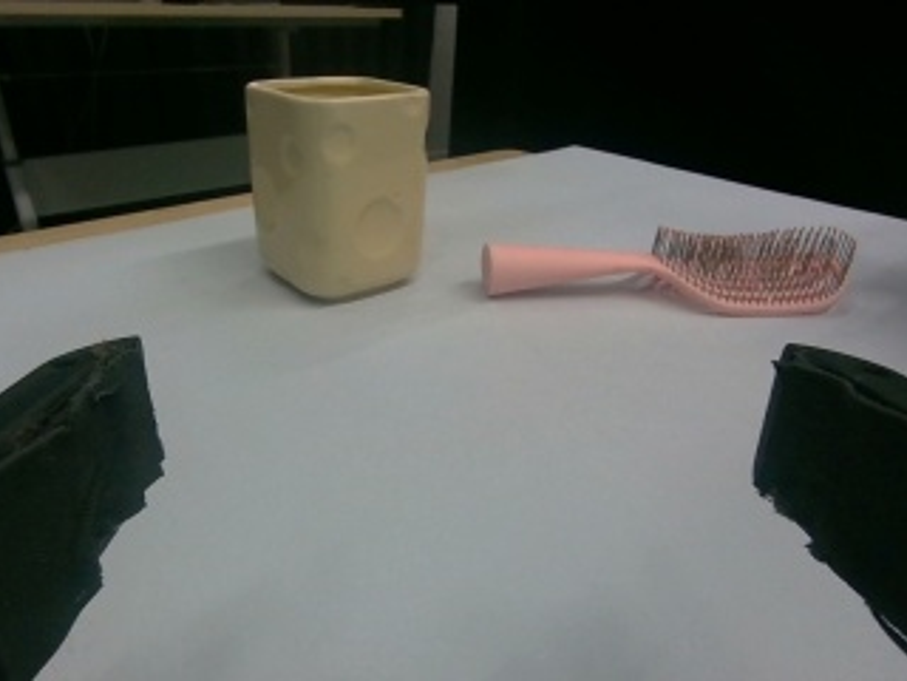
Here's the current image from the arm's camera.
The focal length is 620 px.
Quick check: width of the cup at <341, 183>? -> 9.6 centimetres
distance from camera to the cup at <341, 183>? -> 31.2 centimetres
